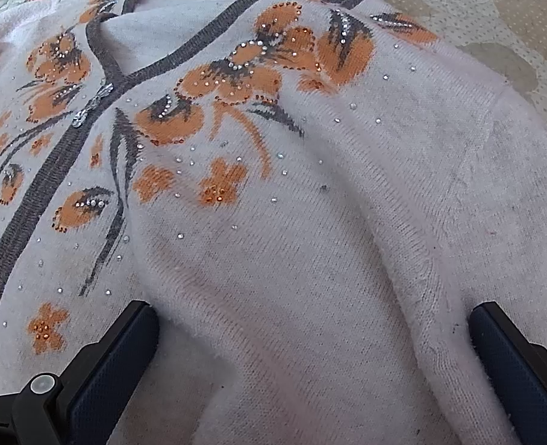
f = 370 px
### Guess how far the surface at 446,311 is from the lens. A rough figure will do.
The depth is 10 centimetres.

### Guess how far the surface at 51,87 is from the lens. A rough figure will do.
The depth is 20 centimetres.

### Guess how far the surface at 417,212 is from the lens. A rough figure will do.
The depth is 11 centimetres.

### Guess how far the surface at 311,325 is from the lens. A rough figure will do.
The depth is 11 centimetres.

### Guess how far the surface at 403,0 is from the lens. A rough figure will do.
The depth is 20 centimetres.

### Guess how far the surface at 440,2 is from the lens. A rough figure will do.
The depth is 20 centimetres.

